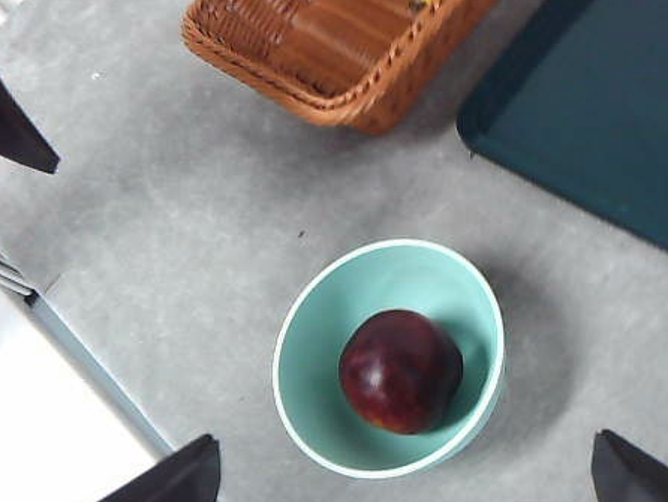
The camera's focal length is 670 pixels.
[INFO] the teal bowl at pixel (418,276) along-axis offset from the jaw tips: 22 cm.
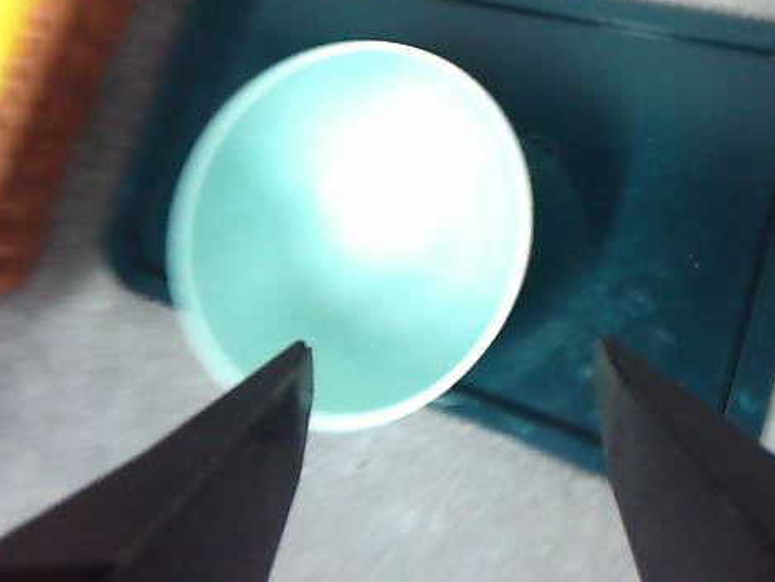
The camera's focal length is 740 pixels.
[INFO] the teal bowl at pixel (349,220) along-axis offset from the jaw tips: 16 cm.
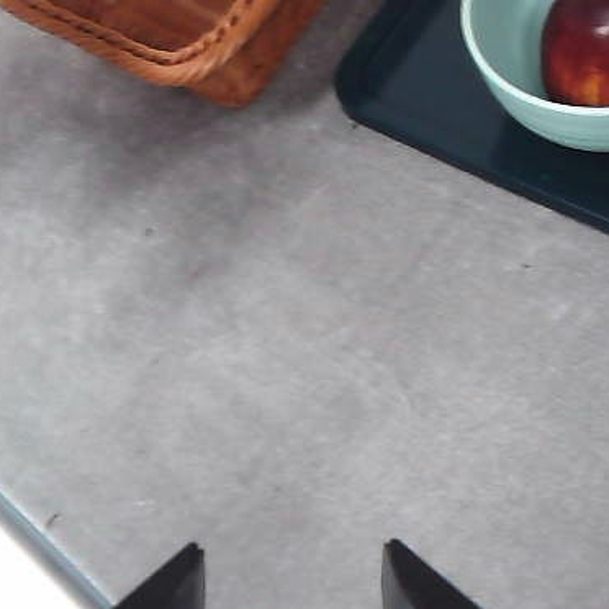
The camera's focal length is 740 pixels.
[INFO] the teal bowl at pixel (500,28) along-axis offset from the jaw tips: 24 cm.
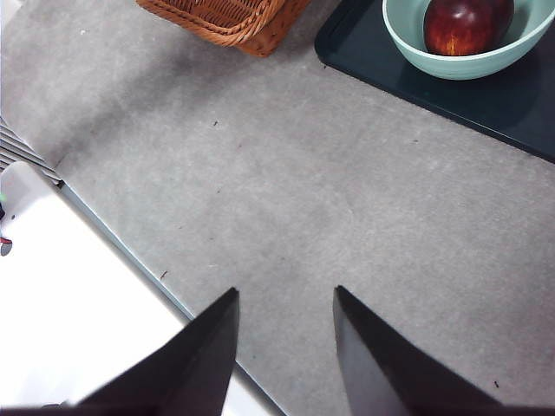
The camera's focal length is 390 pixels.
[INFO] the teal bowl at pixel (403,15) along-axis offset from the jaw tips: 24 cm.
